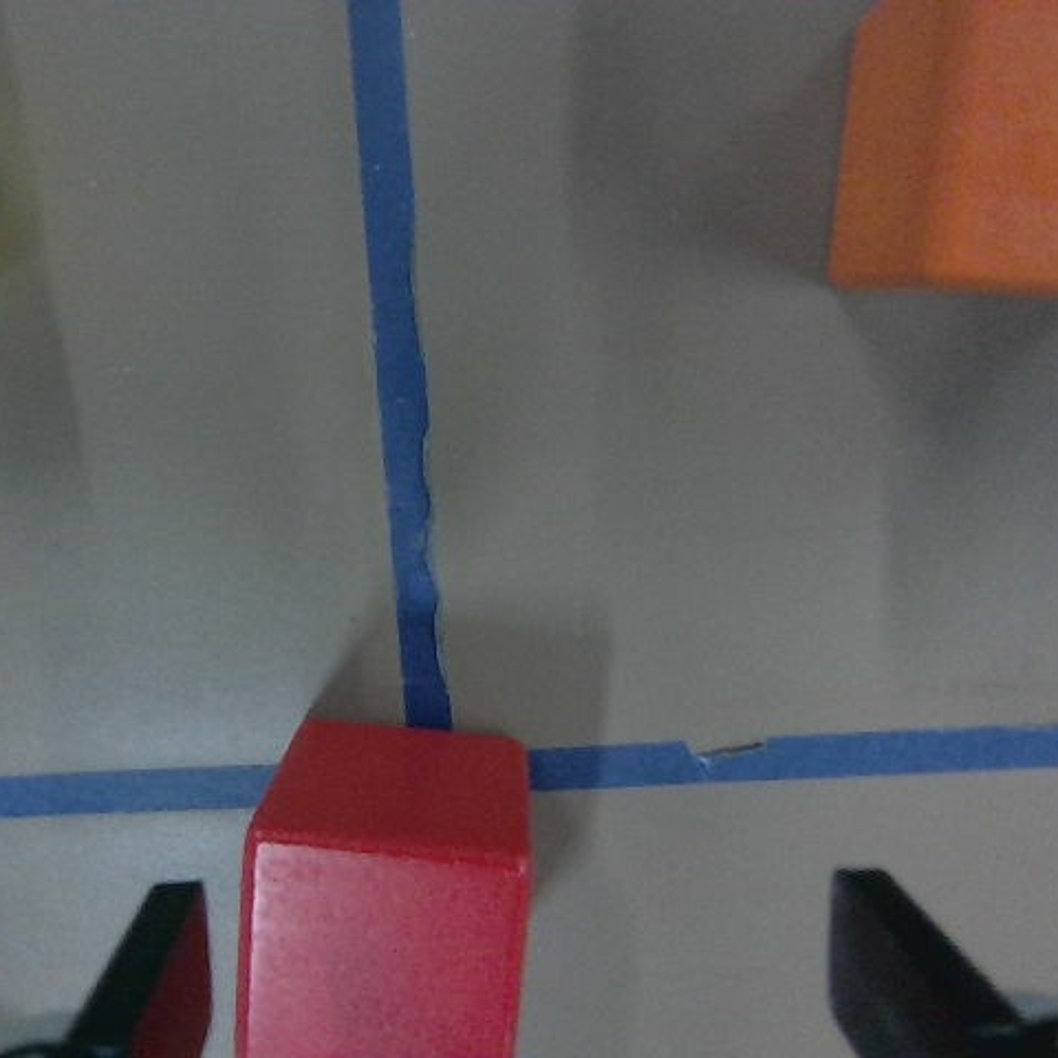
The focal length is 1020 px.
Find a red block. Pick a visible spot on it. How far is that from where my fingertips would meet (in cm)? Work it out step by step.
Where the fingertips would meet: pixel (512, 900), depth ≈ 16.0 cm
Red block: pixel (384, 893), depth ≈ 17.5 cm
Ahead = object depth - fingertip depth = 17.5 - 16.0 = 1.5 cm
Right of the fingertips ≈ -2.1 cm
Down from the fingertips ≈ 0.4 cm
Distance = √(ahead² + right² + down²) = √(1.5² + (-2.1)² + 0.4²) = 2.6 cm
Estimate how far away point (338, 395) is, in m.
0.205
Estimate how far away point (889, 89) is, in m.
0.165
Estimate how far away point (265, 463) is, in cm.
20.9
